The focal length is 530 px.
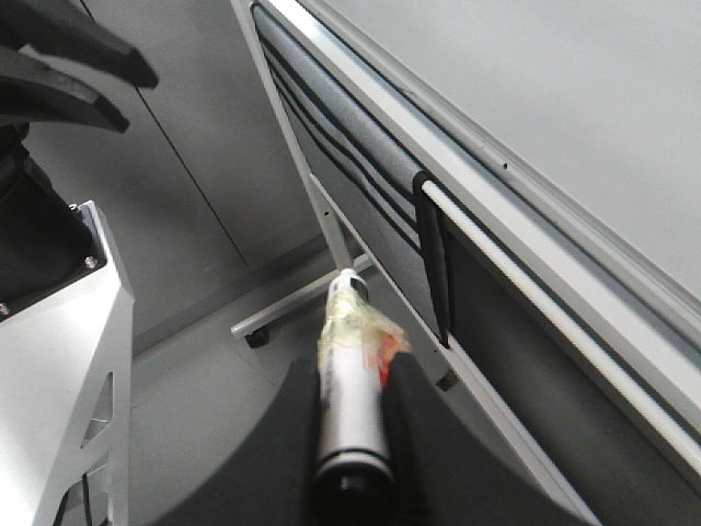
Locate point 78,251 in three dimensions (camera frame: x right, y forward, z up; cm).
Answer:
(-21.1, 41.2, 0.0)

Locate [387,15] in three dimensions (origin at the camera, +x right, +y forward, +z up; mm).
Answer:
(20, 336, 147)

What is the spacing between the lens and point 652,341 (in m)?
0.254

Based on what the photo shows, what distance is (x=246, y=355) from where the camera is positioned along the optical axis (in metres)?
1.280

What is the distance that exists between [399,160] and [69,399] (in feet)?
1.047

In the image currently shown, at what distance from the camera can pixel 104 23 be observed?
29.56 inches

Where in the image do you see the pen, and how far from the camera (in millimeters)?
[352,406], 95 millimeters

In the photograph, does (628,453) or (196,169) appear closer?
(628,453)

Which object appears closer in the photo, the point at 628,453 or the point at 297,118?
the point at 628,453

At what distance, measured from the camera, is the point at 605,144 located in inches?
8.39

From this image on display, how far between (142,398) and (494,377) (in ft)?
3.187

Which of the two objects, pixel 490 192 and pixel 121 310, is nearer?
pixel 490 192

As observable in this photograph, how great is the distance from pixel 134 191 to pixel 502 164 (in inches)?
32.20

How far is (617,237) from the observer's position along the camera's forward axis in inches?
9.26

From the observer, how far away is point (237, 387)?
1237 mm

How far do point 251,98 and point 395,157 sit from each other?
533mm

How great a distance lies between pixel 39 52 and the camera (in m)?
0.193

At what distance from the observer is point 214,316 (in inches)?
53.66
